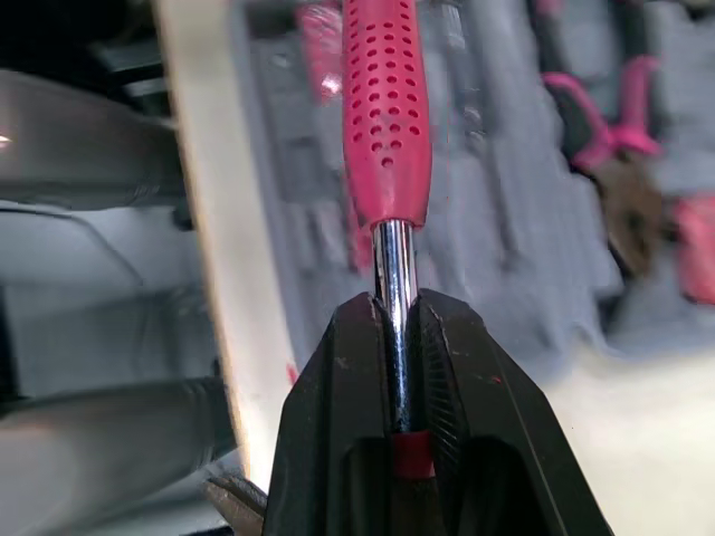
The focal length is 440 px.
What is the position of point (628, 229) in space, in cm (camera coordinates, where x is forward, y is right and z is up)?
(19.5, 12.4, 1.8)

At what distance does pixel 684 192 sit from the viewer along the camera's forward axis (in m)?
0.198

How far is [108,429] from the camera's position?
0.318 metres

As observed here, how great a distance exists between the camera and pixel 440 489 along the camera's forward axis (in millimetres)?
68

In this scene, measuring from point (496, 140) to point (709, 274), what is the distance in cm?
11.0

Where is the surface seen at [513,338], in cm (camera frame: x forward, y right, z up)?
(19.6, 7.1, -3.1)

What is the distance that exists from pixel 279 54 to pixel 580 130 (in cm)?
14.6

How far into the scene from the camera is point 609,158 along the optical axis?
0.196 m

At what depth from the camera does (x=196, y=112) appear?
0.727ft

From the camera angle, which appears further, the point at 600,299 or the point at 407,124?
the point at 600,299

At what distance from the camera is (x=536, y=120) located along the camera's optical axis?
7.81 inches

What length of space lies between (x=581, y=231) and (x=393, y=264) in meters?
0.138

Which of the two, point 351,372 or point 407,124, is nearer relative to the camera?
point 351,372

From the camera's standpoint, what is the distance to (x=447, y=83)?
204 mm

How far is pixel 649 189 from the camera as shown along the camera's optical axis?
0.647 ft

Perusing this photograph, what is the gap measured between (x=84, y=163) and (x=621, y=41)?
36.4cm

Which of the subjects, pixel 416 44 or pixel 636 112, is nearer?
pixel 416 44
